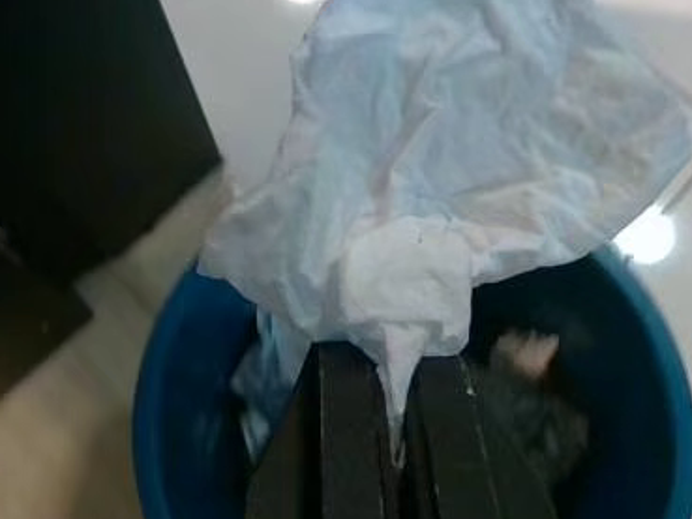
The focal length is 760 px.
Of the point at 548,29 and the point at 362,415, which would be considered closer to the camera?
the point at 362,415

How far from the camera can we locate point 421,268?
0.320 ft

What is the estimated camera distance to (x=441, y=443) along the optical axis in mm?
78

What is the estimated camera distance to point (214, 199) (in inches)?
27.87

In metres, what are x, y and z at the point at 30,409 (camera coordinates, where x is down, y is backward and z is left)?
(0.131, -0.656, 0.276)

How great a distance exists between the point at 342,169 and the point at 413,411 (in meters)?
0.038

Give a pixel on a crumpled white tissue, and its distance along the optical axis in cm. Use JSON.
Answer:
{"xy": [454, 167], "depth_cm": 11.2}

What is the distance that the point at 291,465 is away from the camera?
7.7 cm

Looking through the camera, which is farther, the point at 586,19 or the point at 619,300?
the point at 619,300

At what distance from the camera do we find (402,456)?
81mm

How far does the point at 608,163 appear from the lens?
0.372ft

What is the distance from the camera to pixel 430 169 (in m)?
0.111

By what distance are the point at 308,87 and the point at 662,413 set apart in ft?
1.126

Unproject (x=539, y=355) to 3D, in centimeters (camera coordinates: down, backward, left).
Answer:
(6.0, -49.2, -12.2)

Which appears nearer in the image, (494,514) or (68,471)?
(494,514)

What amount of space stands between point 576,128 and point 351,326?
0.160 feet

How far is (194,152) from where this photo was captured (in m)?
0.658
